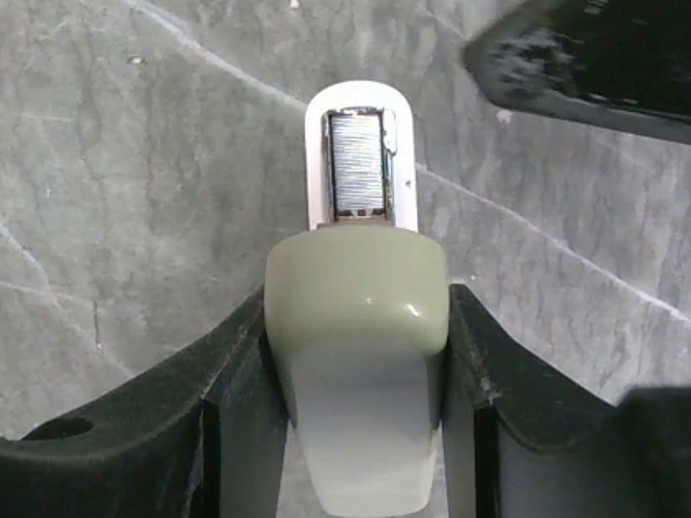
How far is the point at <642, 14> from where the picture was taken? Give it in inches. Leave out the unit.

4.1

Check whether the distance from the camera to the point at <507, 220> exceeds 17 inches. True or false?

false

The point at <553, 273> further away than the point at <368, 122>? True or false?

true

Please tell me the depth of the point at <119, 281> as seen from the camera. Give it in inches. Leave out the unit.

7.7

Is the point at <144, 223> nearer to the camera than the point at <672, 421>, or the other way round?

point at <672, 421>

